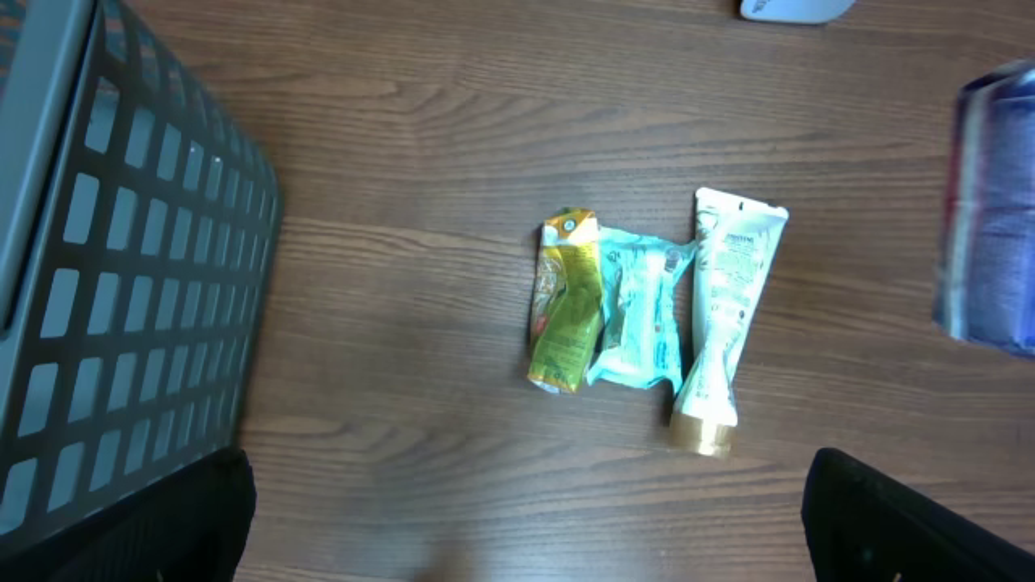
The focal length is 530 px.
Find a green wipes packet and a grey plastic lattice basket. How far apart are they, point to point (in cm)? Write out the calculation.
Green wipes packet: pixel (644, 261), depth: about 40.3 cm
Grey plastic lattice basket: pixel (141, 204), depth: about 23.0 cm
Difference across the image: about 26.3 cm
Depth difference = 40.3 - 23.0 = 17.3 cm
Distance = sqrt(difference across the image^2 + depth difference^2) = sqrt(26.3^2 + 17.3^2) = 31.5 cm
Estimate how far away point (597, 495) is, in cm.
43.1
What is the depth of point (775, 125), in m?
0.449
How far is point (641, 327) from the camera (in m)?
0.401
